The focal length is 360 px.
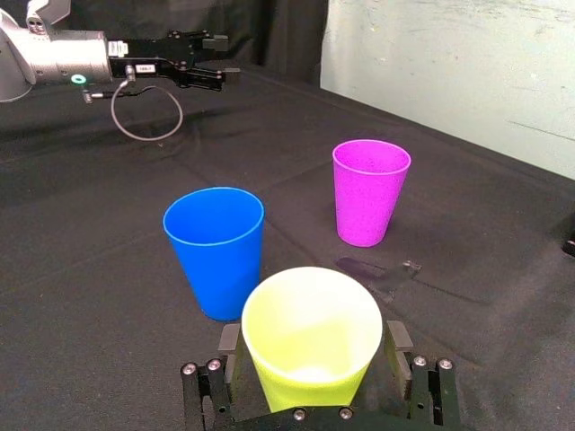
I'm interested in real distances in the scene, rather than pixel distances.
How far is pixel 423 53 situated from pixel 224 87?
451 millimetres

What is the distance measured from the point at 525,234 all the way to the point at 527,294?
0.082 metres

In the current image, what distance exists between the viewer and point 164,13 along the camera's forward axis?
2.536ft

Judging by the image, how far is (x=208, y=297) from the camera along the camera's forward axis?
0.239m

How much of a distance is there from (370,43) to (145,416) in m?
0.937

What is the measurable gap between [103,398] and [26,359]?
0.068 m

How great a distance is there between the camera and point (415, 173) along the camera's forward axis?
1.411 ft

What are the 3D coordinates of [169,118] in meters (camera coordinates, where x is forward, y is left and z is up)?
(0.577, 0.199, 0.169)

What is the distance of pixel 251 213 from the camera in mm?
248

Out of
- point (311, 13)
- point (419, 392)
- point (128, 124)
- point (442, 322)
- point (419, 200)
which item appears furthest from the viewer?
point (311, 13)

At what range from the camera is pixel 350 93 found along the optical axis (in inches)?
39.70

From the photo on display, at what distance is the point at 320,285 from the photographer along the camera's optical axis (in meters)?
0.176

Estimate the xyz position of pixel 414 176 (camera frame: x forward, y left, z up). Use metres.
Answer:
(0.424, -0.148, 0.054)

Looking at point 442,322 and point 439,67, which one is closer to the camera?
point 442,322

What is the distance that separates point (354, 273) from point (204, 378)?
0.174 meters

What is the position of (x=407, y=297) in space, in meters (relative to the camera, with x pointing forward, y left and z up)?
(0.275, -0.091, -0.060)

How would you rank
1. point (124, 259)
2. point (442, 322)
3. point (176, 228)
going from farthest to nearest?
point (124, 259) → point (442, 322) → point (176, 228)

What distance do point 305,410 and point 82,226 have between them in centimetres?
31.8

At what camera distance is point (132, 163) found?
0.455 m

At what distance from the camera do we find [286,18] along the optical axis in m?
0.900

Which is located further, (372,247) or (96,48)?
(96,48)

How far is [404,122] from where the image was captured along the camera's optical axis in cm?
55.9
